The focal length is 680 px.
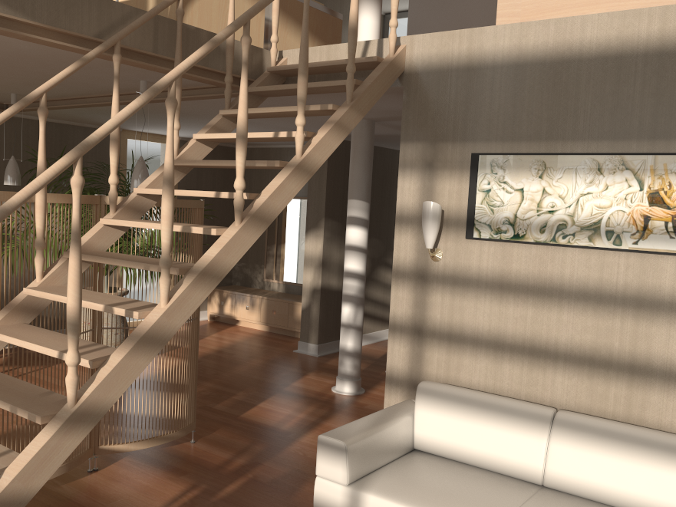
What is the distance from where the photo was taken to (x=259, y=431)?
489 centimetres

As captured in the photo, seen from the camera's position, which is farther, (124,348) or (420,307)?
(420,307)

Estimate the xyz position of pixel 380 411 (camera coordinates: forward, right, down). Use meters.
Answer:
(3.62, 0.22, 0.84)

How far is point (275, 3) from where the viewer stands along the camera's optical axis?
14.9 ft

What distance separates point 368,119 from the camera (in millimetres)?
5828

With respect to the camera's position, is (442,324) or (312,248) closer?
(442,324)

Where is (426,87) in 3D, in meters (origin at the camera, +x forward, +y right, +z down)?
(4.07, 0.52, -0.99)

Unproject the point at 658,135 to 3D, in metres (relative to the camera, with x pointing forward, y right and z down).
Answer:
(3.36, 1.56, -0.57)

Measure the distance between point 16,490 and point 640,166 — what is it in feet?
10.1

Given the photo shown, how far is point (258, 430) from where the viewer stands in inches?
193

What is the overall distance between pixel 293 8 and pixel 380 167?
2.35 metres

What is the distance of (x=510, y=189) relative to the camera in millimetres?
3774

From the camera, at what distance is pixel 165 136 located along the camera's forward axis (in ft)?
27.6

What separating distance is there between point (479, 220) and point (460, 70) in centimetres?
87

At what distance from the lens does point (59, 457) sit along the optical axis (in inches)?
95.1

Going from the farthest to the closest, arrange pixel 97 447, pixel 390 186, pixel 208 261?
pixel 390 186, pixel 97 447, pixel 208 261

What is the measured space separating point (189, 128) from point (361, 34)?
246 cm

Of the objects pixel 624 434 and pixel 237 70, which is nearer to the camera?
pixel 624 434

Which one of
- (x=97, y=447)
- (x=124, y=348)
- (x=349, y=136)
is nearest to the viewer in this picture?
(x=124, y=348)

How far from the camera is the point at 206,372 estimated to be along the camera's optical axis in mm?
6449

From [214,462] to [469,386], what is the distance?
5.46 feet

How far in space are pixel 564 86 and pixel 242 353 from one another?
188 inches

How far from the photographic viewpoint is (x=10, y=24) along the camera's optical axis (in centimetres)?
326
